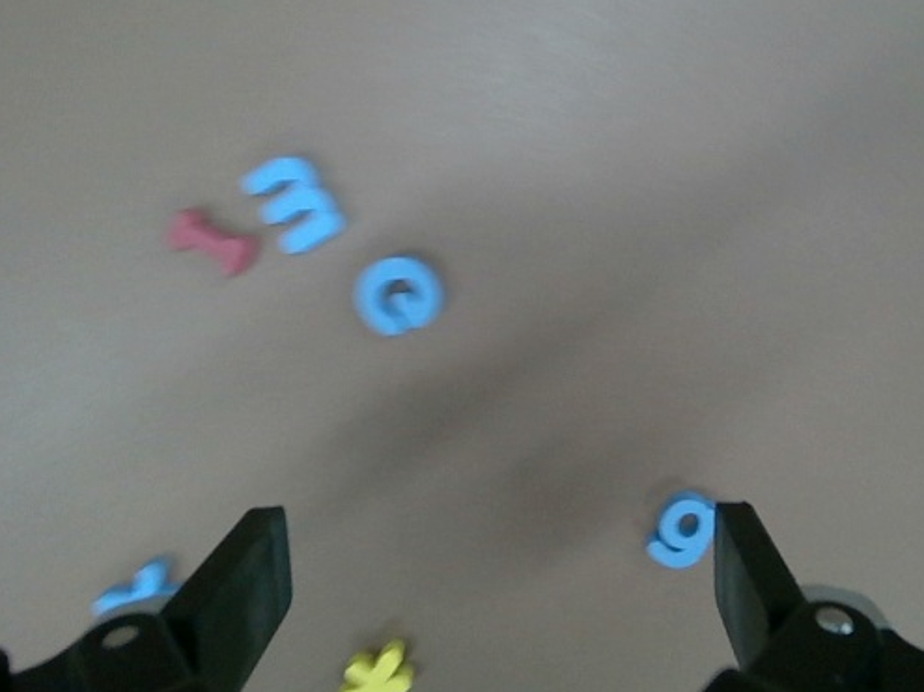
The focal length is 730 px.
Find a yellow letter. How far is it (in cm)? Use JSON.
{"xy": [379, 670], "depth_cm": 32.7}
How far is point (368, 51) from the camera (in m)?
0.296
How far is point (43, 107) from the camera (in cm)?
29.4
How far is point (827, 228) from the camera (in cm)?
31.5
